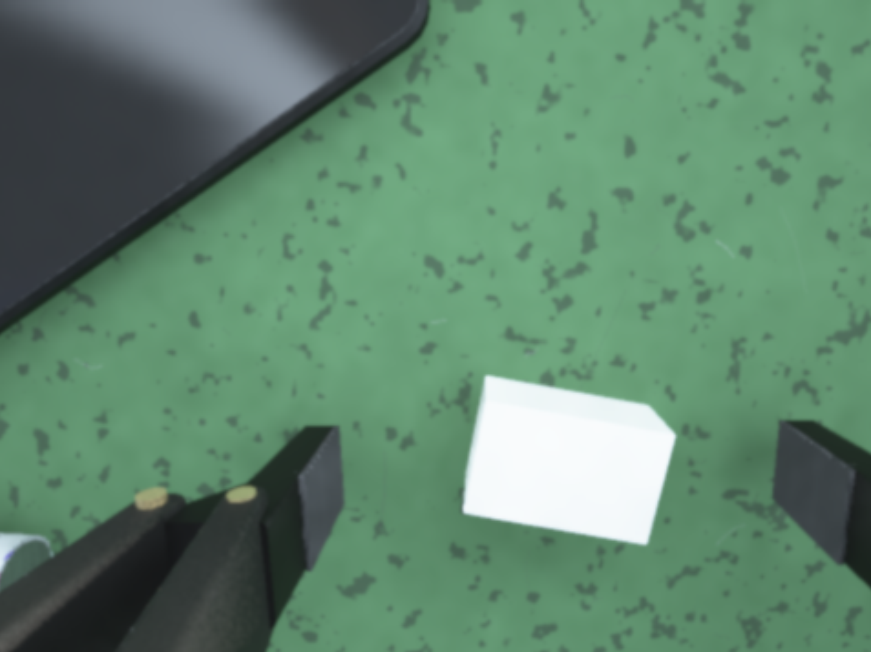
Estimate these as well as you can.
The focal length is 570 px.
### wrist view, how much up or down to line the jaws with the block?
Should be 6 mm up.

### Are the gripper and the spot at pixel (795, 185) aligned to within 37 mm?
No.

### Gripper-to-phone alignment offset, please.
101 mm to the left and 75 mm up should do it.

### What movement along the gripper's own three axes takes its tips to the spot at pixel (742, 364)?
46 mm to the right, 22 mm up and 9 mm forward from the fingertips.

